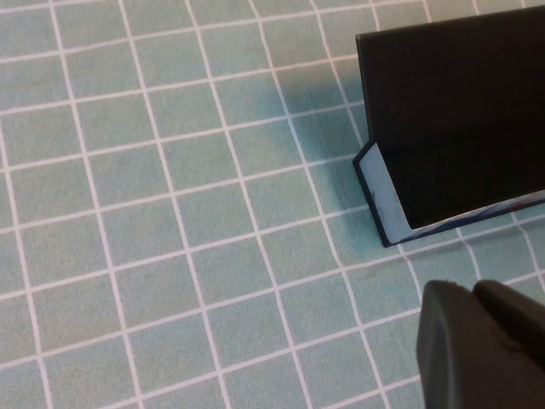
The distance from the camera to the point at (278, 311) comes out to 0.321 m.
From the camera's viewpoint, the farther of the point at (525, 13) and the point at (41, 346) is the point at (525, 13).
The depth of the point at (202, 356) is 0.306 m.
